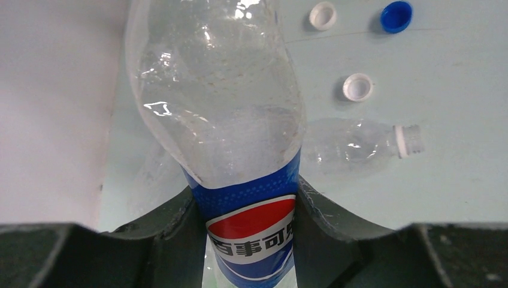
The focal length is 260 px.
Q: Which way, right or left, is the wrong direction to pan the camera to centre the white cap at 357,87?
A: left
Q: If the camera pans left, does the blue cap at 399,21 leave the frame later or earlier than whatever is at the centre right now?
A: earlier
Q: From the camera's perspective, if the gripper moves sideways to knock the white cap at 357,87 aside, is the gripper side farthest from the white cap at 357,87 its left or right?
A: left
